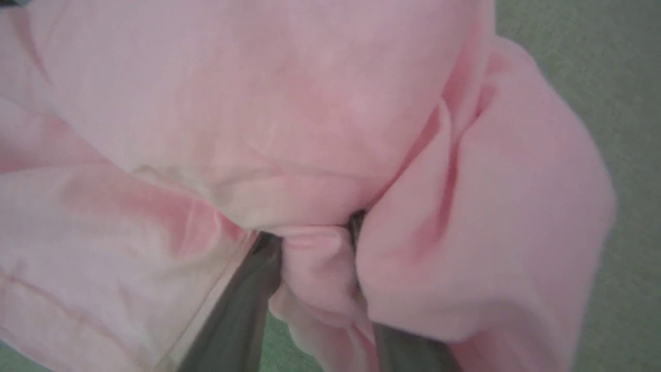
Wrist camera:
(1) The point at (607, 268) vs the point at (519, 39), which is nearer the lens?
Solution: point at (607, 268)
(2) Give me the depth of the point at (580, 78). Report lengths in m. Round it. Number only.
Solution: 0.15
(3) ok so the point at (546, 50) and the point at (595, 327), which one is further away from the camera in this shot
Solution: point at (546, 50)
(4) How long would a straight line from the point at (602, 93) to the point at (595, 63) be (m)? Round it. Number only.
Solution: 0.02
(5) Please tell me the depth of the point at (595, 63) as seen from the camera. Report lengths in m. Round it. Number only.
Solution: 0.15
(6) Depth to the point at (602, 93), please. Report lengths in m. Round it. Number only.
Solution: 0.15
